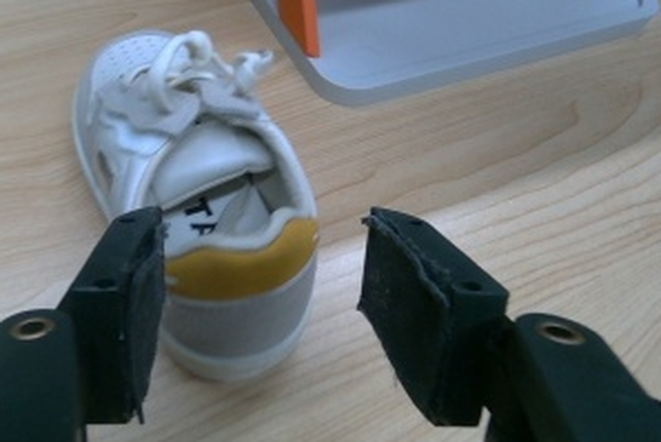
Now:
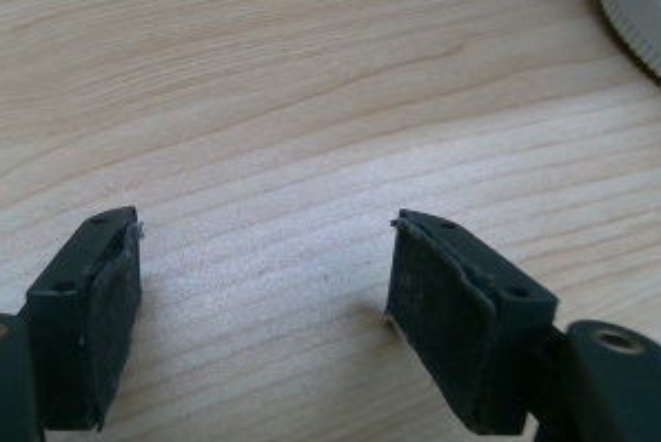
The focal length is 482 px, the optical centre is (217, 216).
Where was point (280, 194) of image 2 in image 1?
hidden
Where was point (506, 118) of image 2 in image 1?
hidden
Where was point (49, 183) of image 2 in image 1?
hidden
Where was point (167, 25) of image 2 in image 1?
hidden
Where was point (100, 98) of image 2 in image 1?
hidden
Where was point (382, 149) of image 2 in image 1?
[320, 258]
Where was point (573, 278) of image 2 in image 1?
hidden
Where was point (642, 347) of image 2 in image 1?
on the gripper
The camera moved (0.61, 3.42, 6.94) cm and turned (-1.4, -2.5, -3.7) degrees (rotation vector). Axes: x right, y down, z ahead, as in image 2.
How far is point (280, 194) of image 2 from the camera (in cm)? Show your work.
In image 1: hidden, so can't triangulate
Depth: about 12.4 cm
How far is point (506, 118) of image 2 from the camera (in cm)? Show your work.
In image 1: hidden, so can't triangulate
Depth: about 14.1 cm
